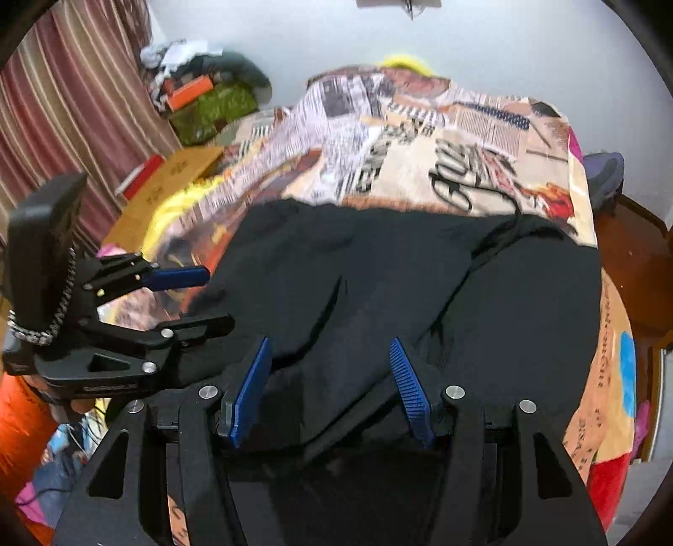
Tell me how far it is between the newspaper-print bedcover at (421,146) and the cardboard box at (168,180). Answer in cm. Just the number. 79.2
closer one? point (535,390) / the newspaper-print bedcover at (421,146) point (535,390)
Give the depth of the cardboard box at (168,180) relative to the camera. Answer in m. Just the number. 0.717
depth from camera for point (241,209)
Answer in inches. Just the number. 20.0
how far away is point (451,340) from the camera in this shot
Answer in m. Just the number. 0.163
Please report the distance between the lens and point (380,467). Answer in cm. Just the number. 12.5
